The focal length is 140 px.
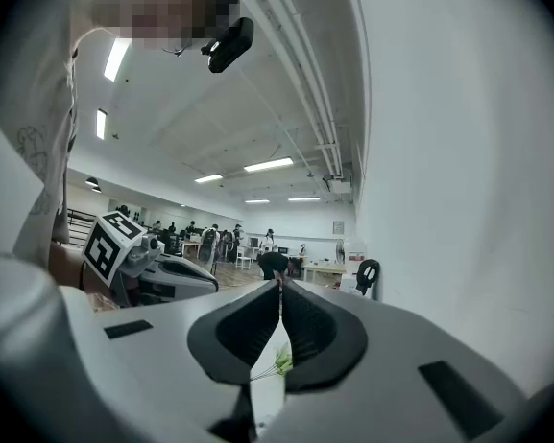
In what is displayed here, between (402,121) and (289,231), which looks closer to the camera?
(402,121)

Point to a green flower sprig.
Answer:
[280, 361]

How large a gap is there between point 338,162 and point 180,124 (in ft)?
12.119

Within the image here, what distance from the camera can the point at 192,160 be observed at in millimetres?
4152

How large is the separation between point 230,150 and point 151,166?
2.677m

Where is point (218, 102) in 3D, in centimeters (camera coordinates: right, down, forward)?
(-115.0, -226.2, 216.8)

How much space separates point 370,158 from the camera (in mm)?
1192

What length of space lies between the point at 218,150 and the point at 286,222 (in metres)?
3.397

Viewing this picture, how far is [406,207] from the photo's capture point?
1.369 feet

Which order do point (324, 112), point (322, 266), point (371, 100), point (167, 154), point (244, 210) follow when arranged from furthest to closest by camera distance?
point (244, 210)
point (167, 154)
point (322, 266)
point (324, 112)
point (371, 100)

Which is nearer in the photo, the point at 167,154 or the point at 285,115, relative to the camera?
the point at 285,115

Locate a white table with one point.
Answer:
(263, 398)

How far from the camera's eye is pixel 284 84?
5.733 feet

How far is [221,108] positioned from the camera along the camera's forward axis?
2.327 meters

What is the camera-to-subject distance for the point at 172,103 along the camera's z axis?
81.34 inches

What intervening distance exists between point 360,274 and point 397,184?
0.727 meters

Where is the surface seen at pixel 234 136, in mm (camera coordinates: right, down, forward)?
(-1034, -2027, 3099)

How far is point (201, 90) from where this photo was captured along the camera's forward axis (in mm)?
1889

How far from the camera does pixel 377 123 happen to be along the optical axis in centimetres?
68.2
